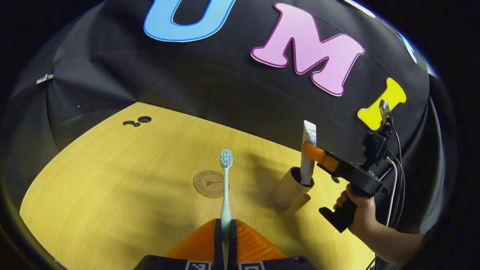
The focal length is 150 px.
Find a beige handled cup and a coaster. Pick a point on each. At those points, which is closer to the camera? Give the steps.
Beige handled cup: at (290, 197), depth ≈ 32.8 cm
Coaster: at (210, 178), depth ≈ 37.7 cm
Depths: 32.8 < 37.7
Answer: beige handled cup
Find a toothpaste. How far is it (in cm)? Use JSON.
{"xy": [305, 167], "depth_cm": 30.2}
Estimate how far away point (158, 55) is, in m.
0.376
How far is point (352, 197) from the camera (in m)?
0.185
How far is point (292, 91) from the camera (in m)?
0.445
